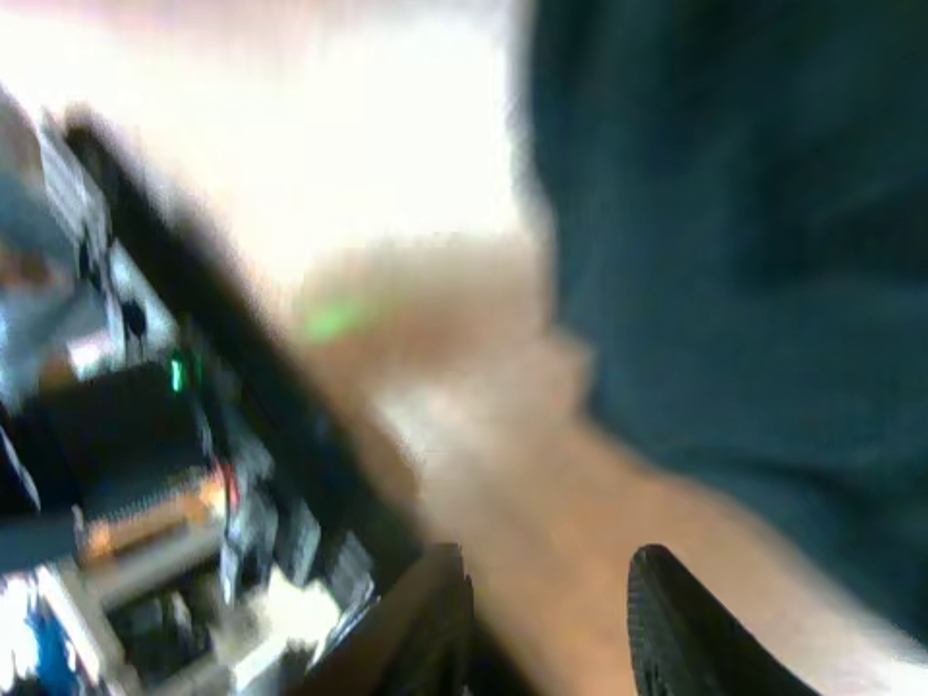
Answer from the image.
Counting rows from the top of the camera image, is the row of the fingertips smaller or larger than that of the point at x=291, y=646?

Smaller.

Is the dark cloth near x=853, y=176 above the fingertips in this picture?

Yes.

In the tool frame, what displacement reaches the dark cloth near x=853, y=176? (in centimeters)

right by 5.4, up by 5.3 and forward by 4.1

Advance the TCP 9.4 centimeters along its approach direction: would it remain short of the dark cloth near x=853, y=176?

No.

